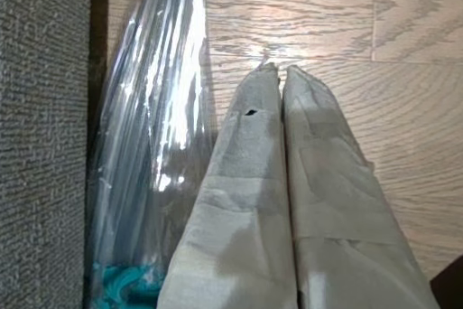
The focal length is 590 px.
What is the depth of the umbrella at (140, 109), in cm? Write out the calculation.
Actual size ≈ 10.4 cm
Edges: (102, 103), (210, 122)
Size in pixels = √((210 − 102)² + (122 − 103)²) = 110 px
Depth = focal length × actual size ÷ size in pixels = 590 × 10.4 ÷ 110 = 55.8 cm
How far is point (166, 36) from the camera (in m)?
0.548
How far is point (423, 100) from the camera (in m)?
0.581
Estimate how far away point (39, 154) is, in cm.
34.9
